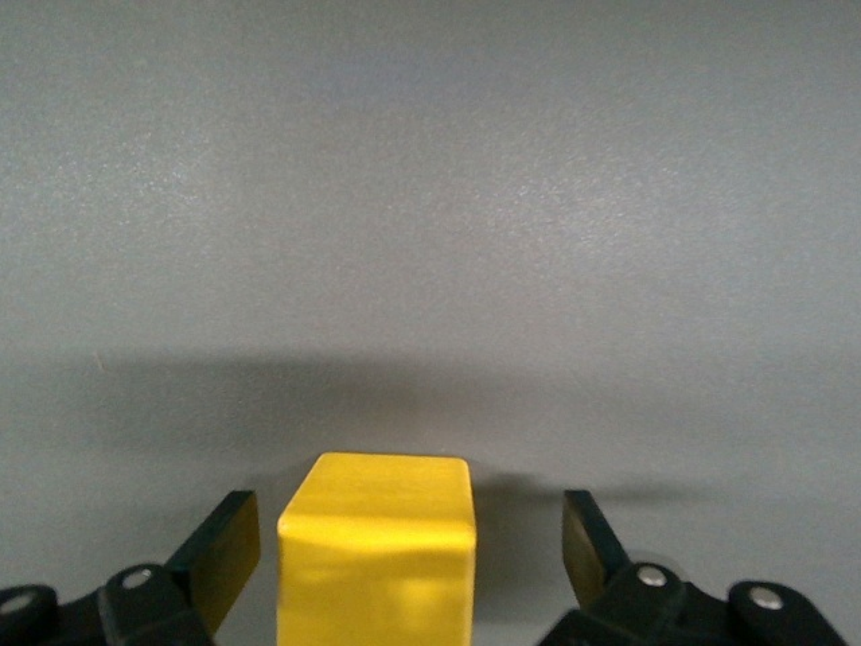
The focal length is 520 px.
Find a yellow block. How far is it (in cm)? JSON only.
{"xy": [378, 528], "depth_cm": 12.2}
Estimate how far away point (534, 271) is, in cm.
17.4
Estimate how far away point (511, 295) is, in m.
0.175
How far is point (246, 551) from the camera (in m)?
0.143
